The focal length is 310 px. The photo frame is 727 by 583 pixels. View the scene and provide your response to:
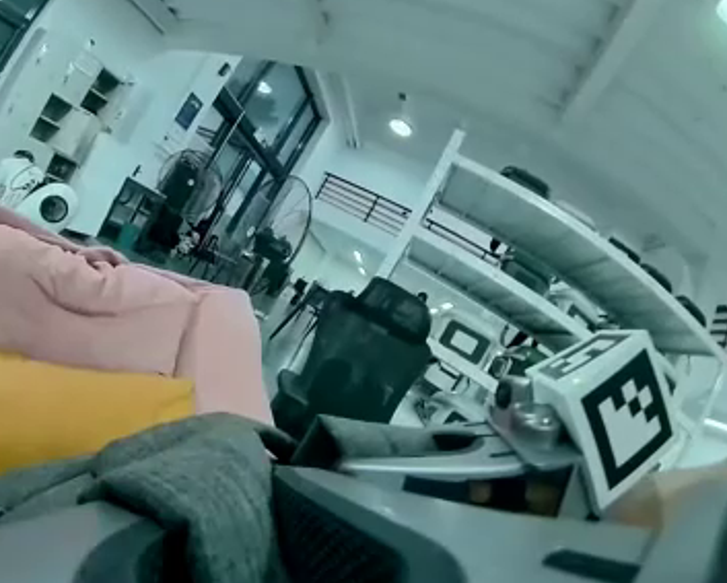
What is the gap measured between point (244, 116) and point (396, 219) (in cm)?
383.5

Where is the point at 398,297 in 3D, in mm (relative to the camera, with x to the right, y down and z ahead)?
(147, 25, 1344)

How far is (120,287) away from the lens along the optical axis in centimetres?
37.0

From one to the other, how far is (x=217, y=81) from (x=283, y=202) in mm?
3029

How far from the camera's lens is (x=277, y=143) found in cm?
598.4

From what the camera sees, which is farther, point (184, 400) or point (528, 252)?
point (528, 252)

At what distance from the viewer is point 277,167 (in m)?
6.337

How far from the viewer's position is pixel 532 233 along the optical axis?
1.812 m

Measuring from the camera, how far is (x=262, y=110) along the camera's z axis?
511.6 cm

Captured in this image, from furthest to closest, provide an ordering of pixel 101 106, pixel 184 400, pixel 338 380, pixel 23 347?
pixel 101 106 > pixel 338 380 > pixel 184 400 > pixel 23 347

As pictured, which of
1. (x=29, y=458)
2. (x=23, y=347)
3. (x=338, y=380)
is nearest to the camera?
(x=29, y=458)

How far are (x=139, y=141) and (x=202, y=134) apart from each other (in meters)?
1.496

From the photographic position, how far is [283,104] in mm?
5552

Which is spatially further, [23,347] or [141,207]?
[141,207]

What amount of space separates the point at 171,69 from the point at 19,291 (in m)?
4.112

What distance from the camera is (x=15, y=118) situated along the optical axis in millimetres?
1265

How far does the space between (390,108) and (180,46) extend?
4.065m

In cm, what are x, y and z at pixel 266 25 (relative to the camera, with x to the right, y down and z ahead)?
(-69.1, -245.1, 229.6)

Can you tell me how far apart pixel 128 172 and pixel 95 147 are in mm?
535

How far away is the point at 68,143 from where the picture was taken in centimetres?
177.2

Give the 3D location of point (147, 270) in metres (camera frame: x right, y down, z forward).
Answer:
(-0.361, -0.041, 0.441)

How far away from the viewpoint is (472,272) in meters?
1.619

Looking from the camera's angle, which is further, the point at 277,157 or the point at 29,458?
the point at 277,157
